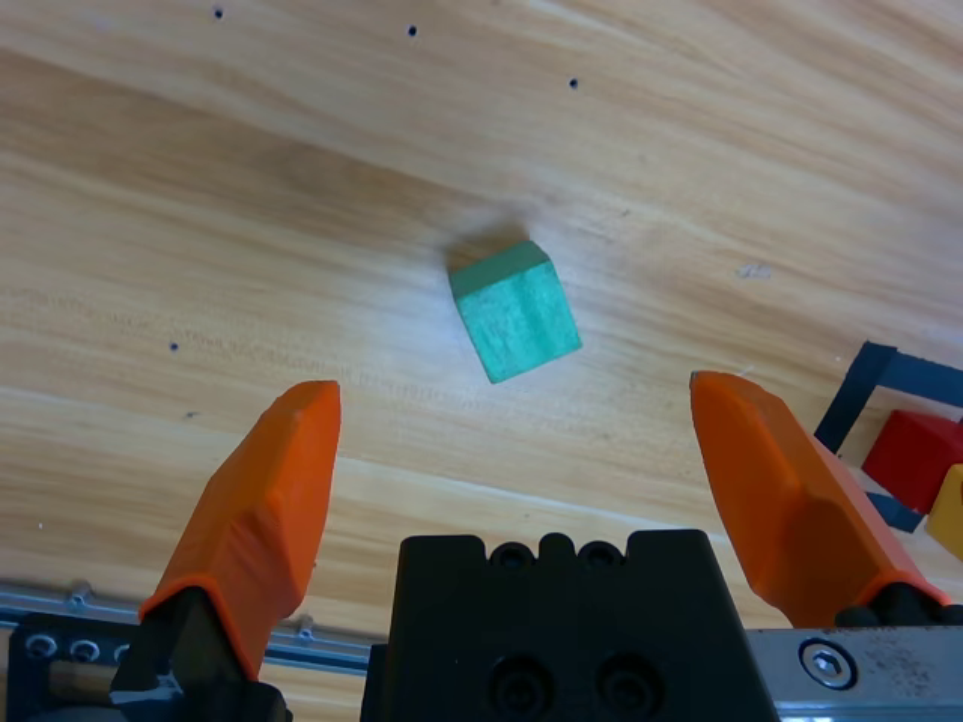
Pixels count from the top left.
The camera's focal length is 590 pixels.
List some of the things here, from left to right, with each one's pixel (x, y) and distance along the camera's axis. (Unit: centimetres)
- green cube: [513, 307], 23.1 cm
- red cube: [912, 455], 30.4 cm
- yellow cube: [945, 518], 28.3 cm

